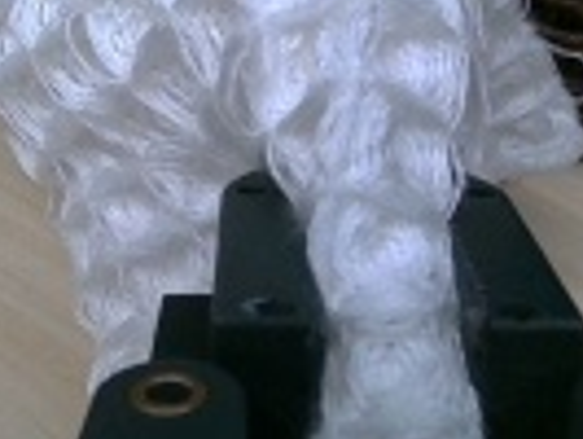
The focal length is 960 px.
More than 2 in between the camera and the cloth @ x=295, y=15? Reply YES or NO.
YES
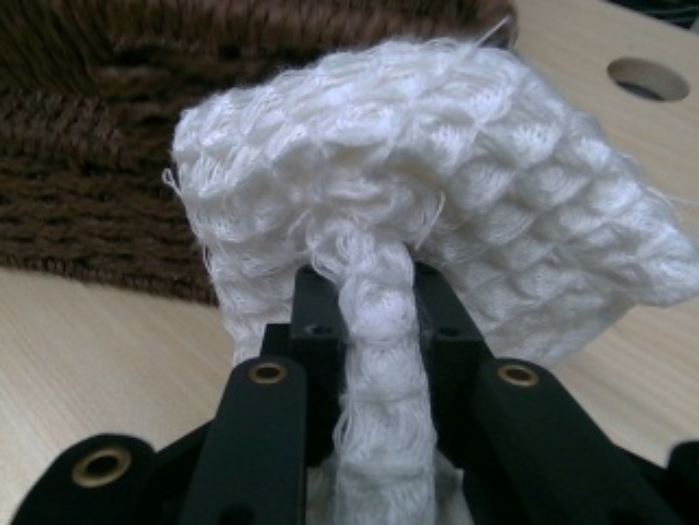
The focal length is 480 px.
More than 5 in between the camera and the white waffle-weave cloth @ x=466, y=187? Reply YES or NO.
NO
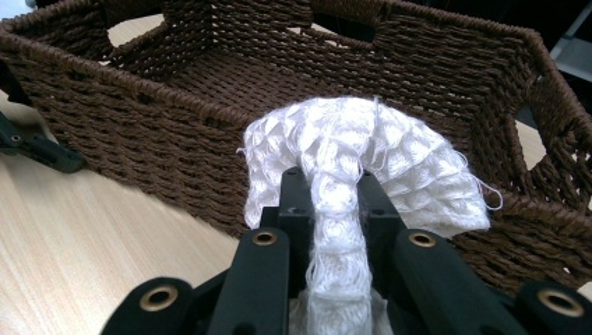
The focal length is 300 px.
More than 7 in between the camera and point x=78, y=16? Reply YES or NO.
YES
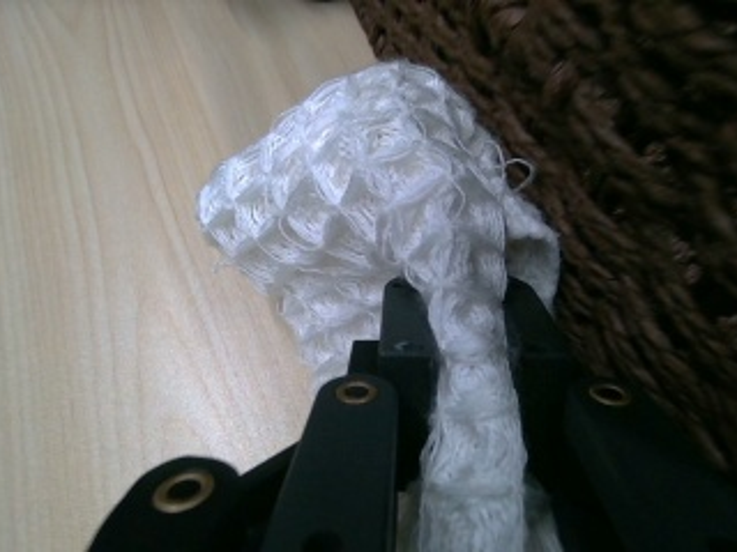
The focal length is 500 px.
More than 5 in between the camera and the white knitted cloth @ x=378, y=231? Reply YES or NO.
NO
